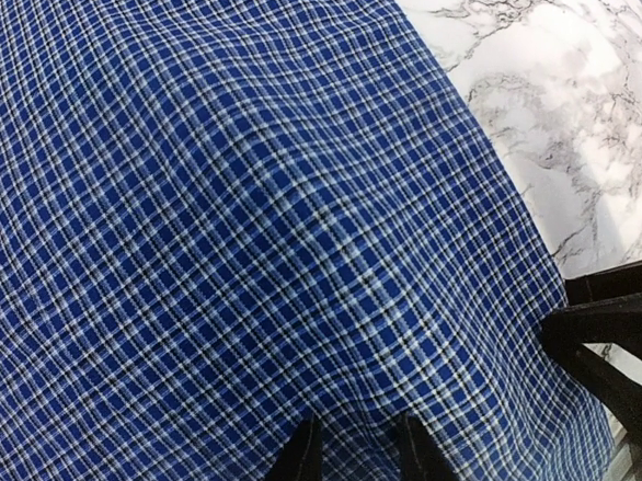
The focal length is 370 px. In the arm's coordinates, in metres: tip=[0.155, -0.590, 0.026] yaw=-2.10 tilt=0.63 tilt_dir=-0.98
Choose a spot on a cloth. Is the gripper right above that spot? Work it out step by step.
Cloth: pixel (264, 221)
Spot straight below the gripper: (359, 433)
Gap right in the picture ≈ -0.026 m
Gap up in the picture ≈ 0.058 m
Picture right, in the arm's axes = (cos(yaw), sin(yaw)) = (cos(-2.10), sin(-2.10)) = (-0.505, -0.863)
Picture up, in the arm's axes = (-sin(yaw), cos(yaw)) = (0.863, -0.505)
Move = gap right × picture right + gap up × picture up = -0.026 × (-0.505, -0.863) + 0.058 × (0.863, -0.505) = (0.063, -0.007) m
Goal = tip + move = (0.155, -0.590) + (0.063, -0.007) = (0.218, -0.597) m
Length of the move = √(0.063² + (-0.007)²) = 0.063 m
Lined up (within 0.02 m)? 0.063 ≥ 0.02, so no
